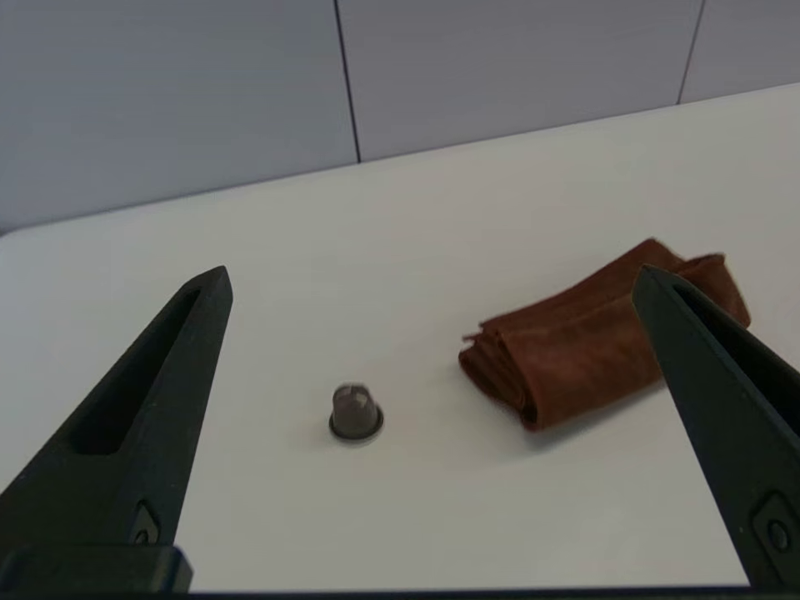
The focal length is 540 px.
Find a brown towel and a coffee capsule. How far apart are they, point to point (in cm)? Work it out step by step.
Brown towel: at (599, 342), depth ≈ 33.8 cm
Coffee capsule: at (355, 413), depth ≈ 33.3 cm
Offset in the image plane ≈ 15.9 cm
Depth offset = 33.8 - 33.3 = 0.5 cm
Straight-line distance = sqrt(offset in the image plane^2 + depth offset^2) = sqrt(15.9^2 + 0.5^2) = 15.9 cm
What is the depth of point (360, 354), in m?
0.396
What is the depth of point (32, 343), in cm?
44.4
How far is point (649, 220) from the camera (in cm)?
48.4
